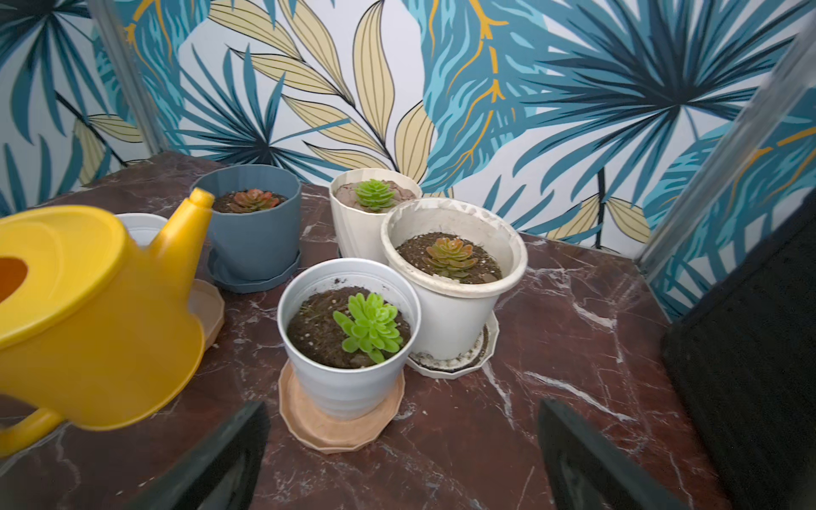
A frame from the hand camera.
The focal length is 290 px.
Q: The brownish-green succulent located at (253, 200): still ahead of the fingertips after they advance 0.2 m in the direction they face?
A: yep
Q: The yellow watering can located at (103, 335): still ahead of the fingertips after they advance 0.1 m in the direction they face?
A: nope
Q: The white pot located at (347, 392): still ahead of the fingertips after they advance 0.2 m in the direction they face?
A: nope
Q: How much lateral travel brings the tool tip in line with the yellow watering can located at (103, 335) (metres)? Just the number. Positive means right.
A: -0.166
Q: What left-right shift would put the TCP in line with the white pot located at (347, 392) (metres)? Just the number. Positive means right.
A: -0.046
Q: What left-right shift would put the TCP in line with the brownish-green succulent located at (253, 200) (metres)? Just the number. Positive means right.
A: -0.207
